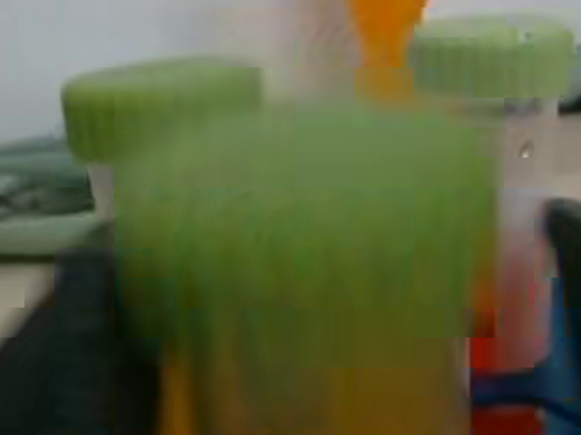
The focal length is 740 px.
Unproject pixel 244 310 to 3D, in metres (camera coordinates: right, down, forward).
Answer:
(-0.004, 0.009, 0.071)

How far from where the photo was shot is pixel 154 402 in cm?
8.3

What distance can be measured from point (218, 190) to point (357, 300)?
0.057ft

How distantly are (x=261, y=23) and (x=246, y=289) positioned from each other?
49.8cm

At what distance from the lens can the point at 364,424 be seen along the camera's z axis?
0.258 ft

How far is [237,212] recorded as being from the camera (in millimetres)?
71

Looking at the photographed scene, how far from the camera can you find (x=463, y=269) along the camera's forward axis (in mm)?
76

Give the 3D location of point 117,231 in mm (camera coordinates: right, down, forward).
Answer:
(-18, 1, 78)

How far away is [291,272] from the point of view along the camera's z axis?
0.069m

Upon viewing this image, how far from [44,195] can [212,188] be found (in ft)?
1.191

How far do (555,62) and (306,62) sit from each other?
0.429 meters

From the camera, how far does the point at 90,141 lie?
123 mm

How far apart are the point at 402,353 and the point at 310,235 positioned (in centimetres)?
1.6

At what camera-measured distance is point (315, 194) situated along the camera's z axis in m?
0.071

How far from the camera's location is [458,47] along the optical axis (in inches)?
5.64

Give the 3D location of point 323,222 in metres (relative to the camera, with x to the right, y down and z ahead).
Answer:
(0.003, 0.000, 0.069)

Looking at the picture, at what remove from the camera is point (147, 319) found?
0.249 ft
